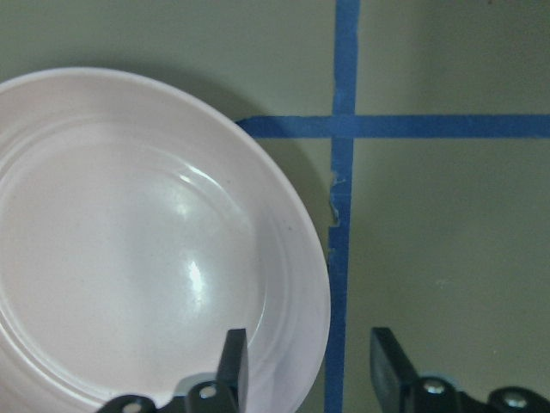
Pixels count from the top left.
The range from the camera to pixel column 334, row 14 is 16.6 cm.
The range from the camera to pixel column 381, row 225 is 18.7 cm.
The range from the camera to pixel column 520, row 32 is 16.1 cm.
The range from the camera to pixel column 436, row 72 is 16.8 cm.
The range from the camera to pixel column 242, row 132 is 16.2 cm.
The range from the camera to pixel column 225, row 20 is 17.0 cm.
